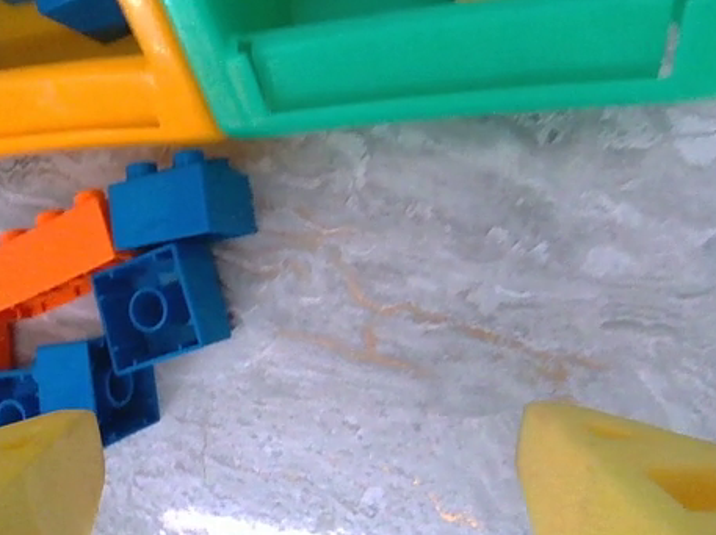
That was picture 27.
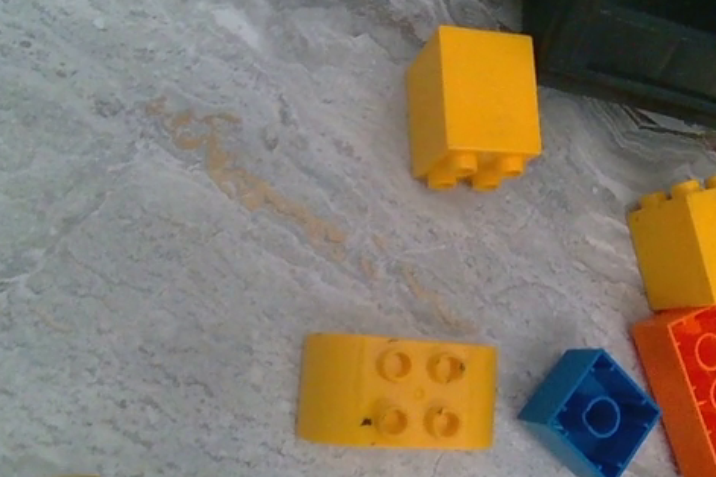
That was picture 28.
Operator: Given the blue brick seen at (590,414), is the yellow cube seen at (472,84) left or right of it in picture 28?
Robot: Left
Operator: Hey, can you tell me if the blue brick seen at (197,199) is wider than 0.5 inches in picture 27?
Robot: Yep
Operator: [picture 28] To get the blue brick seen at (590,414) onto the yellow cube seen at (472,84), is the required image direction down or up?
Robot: Up
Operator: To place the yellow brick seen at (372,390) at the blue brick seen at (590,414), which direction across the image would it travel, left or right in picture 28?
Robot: Right
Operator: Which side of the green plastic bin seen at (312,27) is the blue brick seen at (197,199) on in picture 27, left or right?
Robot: Left
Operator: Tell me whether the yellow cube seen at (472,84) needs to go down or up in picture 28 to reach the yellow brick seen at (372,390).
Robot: Down
